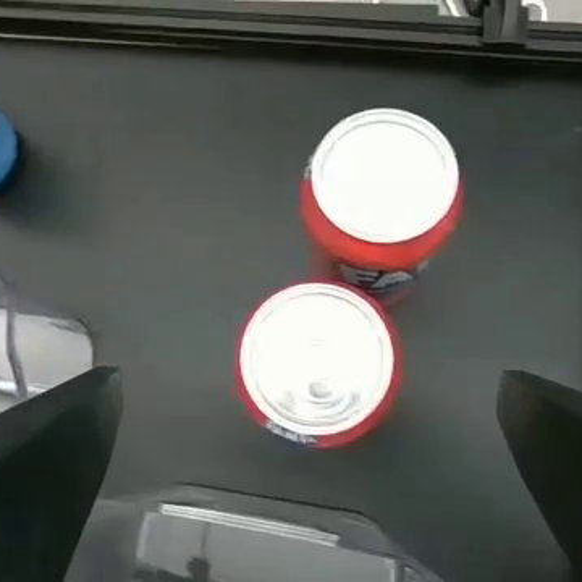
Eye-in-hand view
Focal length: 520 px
The gripper, to aim squarely at the red can at (380, 193), must move in the image up.
Depth-wise, along the approach, the red can at (380, 193) lies in front of the fingers by 0.11 meters.
For alignment with the red can at (380, 193), the direction of travel is right.
